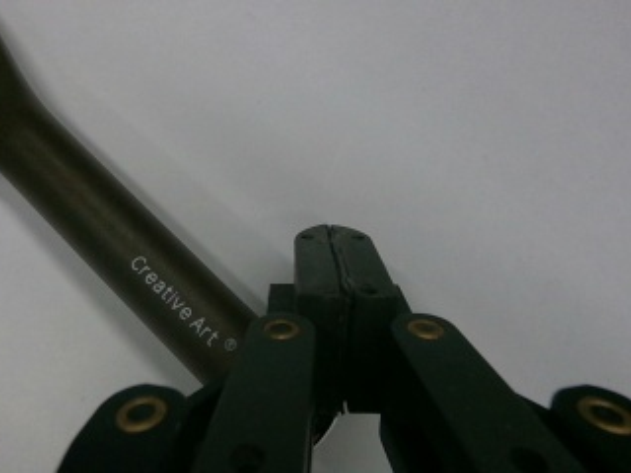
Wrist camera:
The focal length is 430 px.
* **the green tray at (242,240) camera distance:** No green tray in view.
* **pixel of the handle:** (103,267)
